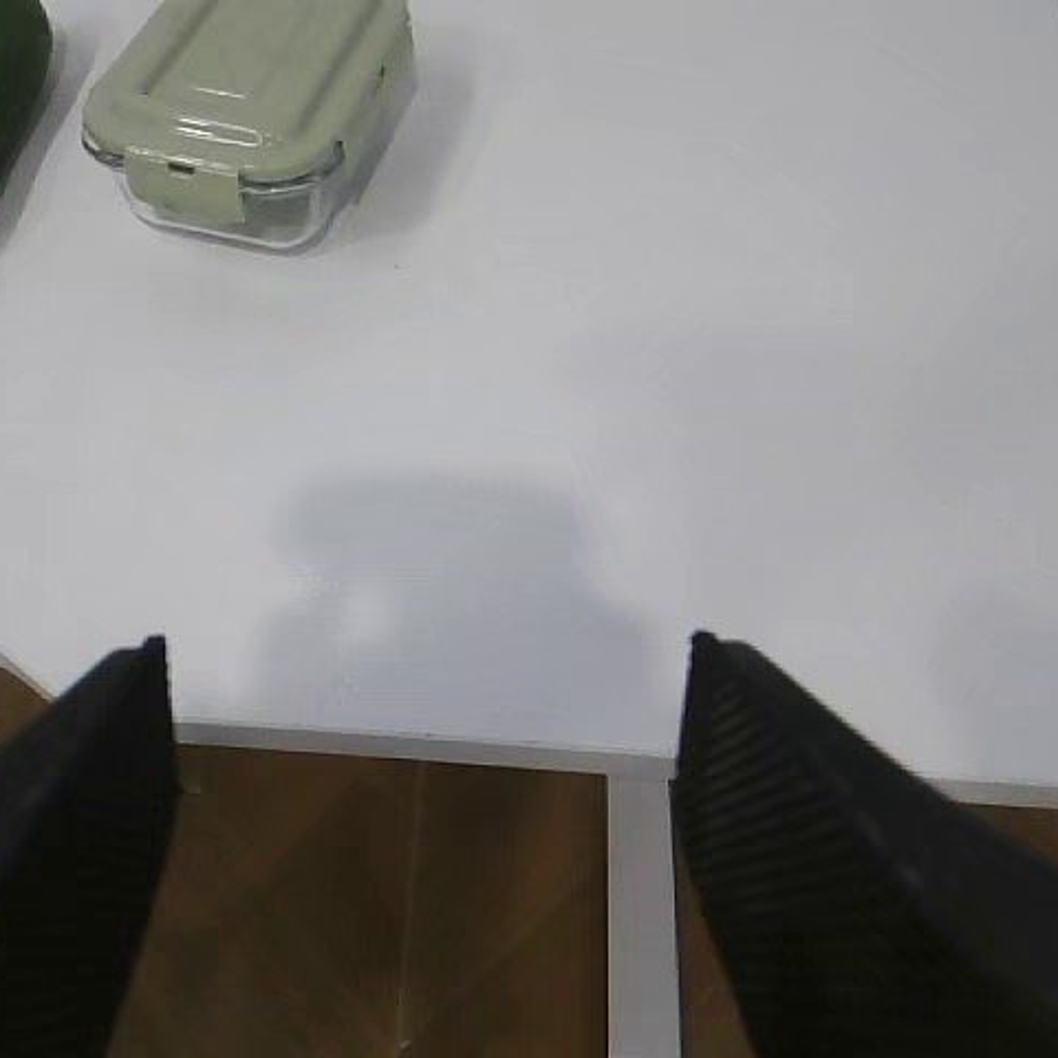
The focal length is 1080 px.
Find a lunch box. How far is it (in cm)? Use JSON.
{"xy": [250, 113], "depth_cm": 40.4}
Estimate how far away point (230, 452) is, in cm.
38.4
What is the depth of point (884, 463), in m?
0.38
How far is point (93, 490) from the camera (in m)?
0.38
